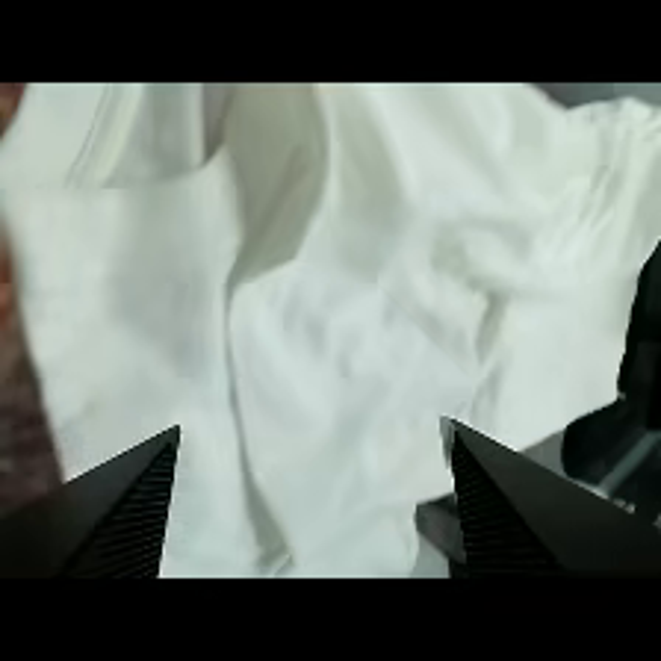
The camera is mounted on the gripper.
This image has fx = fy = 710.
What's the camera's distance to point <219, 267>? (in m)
0.333 m
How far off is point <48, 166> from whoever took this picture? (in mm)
262 mm
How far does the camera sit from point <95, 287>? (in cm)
28.9 cm
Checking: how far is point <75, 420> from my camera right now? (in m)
0.296 m
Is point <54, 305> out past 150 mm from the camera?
Yes
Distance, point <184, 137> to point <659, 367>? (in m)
0.850 m
